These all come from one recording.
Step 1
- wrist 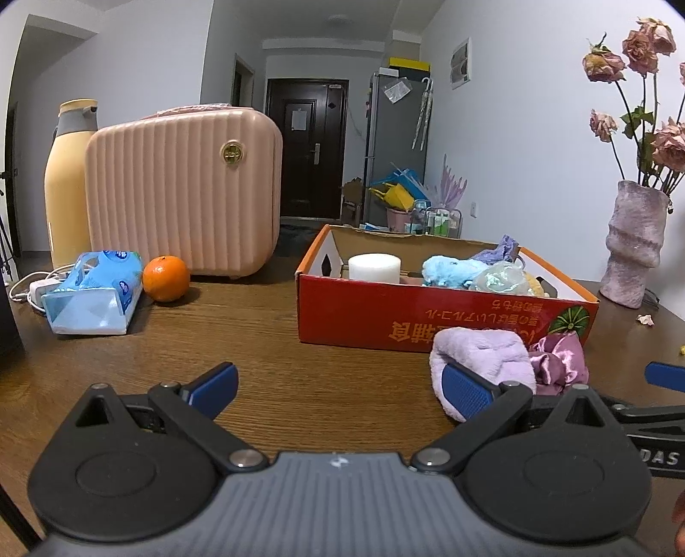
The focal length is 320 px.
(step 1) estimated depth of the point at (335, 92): 398.0 cm
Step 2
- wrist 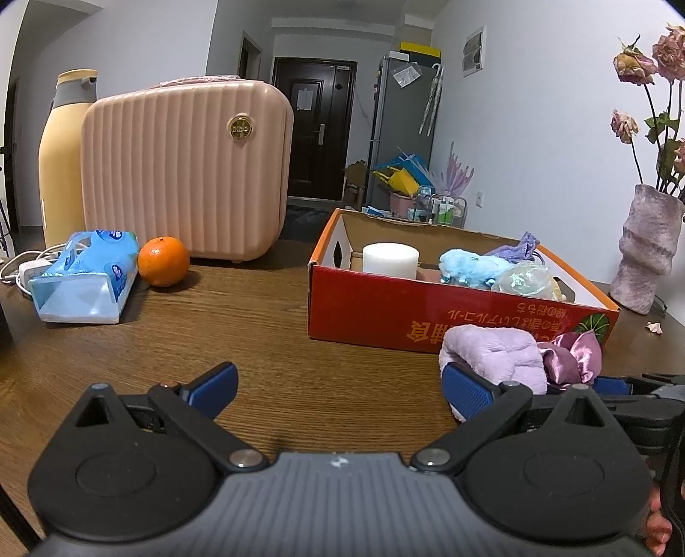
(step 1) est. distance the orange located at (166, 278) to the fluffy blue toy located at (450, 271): 32.3 cm
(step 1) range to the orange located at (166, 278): 34.1 cm
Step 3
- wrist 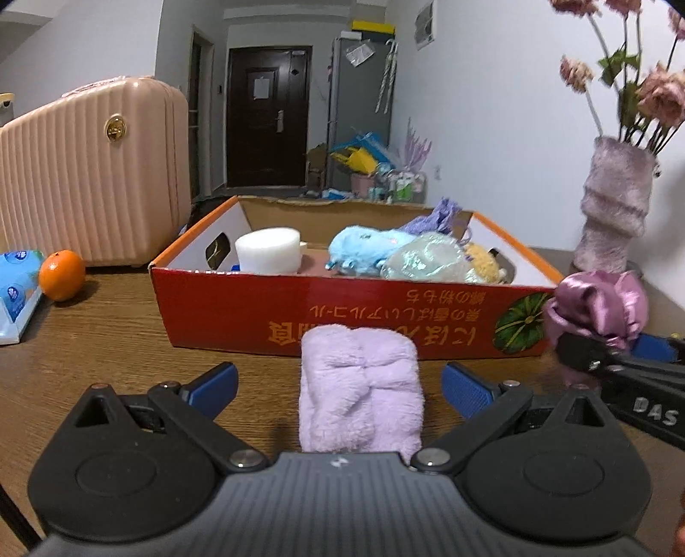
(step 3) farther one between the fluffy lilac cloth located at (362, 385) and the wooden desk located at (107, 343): the wooden desk
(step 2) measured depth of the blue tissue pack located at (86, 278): 22.6 cm
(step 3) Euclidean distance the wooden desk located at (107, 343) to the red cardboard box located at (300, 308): 17.9 cm
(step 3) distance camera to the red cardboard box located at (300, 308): 21.0 cm
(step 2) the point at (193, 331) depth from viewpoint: 26.6 cm
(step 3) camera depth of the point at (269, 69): 359.9 cm
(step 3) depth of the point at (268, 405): 19.1 cm
